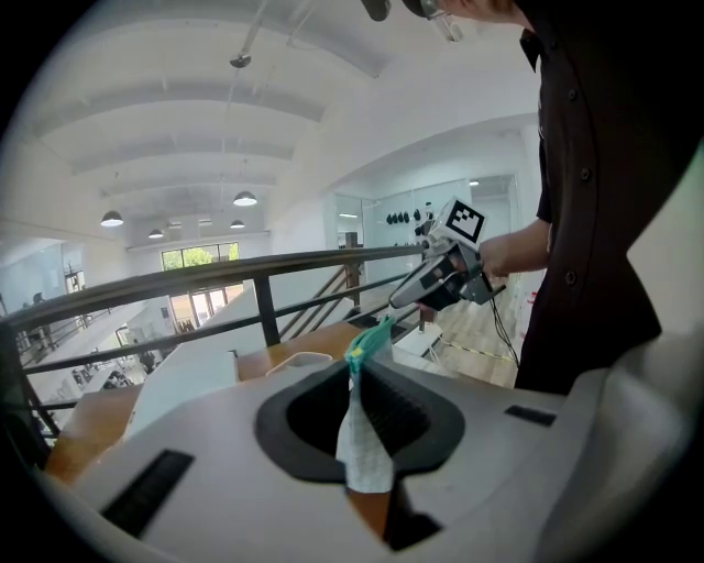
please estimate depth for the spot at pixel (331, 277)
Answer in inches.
Around 105.3 inches.
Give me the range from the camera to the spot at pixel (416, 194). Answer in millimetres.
Depth: 3455 millimetres.
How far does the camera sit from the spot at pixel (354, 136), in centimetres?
Somewhere near 207.3 centimetres.
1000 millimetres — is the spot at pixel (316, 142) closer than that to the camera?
no
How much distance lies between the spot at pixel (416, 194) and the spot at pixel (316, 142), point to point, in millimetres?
My estimate is 2491 millimetres.
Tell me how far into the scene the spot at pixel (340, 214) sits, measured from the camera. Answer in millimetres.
The spot at pixel (340, 214) sits about 4044 millimetres away.
